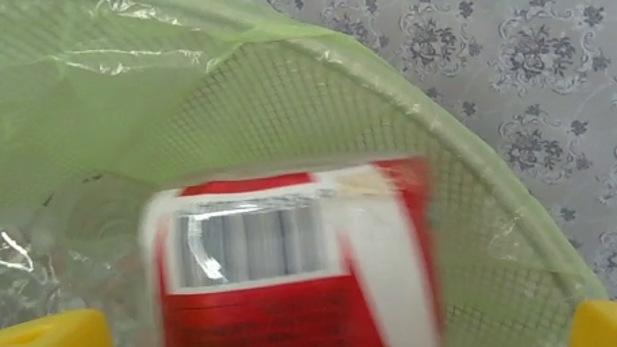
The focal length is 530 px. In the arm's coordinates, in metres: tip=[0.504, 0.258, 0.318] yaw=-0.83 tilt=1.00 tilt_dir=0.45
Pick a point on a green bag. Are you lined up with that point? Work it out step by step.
Green bag: at (58, 65)
Going straight down, the gripper lands at: (341, 329)
Error right in the image ~ -0.059 m
Error up in the image ~ 0.061 m
Image right, in the arm's axes = (cos(yaw), sin(yaw)) = (cos(-0.83), sin(-0.83)) = (0.675, -0.738)
Image up, in the arm's axes = (-sin(yaw), cos(yaw)) = (0.738, 0.675)
Move = error right * image right + error up * image up = -0.059 * (0.675, -0.738) + 0.061 * (0.738, 0.675) = (0.005, 0.085) m
Goal = tip + move = (0.504, 0.258) + (0.005, 0.085) = (0.509, 0.343) m
Distance to move = sqrt(0.005**2 + 0.085**2) = 0.085 m
Lined up (within 0.02 m)? 0.085 >= 0.02, so no
